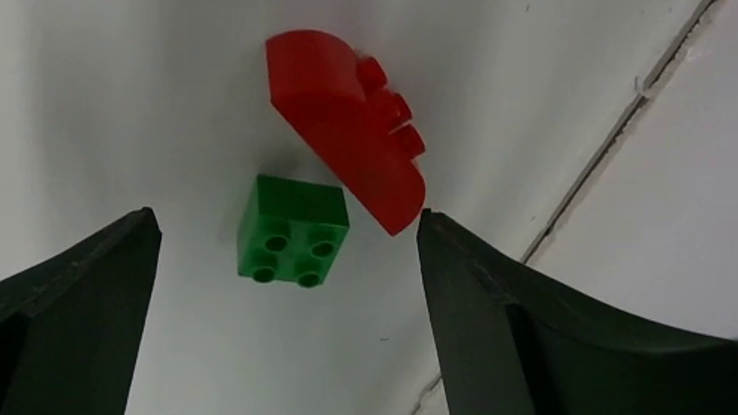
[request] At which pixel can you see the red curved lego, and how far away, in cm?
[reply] (345, 125), 15.3 cm
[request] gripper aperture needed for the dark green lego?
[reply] approximately 3.6 cm
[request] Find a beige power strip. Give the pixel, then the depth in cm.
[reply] not found
